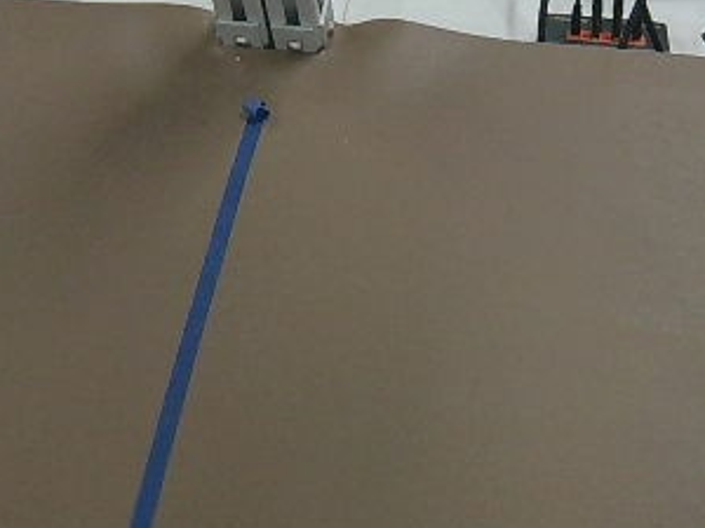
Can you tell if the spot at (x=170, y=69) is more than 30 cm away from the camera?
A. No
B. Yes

B.

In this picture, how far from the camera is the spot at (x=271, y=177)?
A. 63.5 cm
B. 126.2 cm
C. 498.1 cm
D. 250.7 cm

A.

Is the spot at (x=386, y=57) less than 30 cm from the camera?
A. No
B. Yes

A.

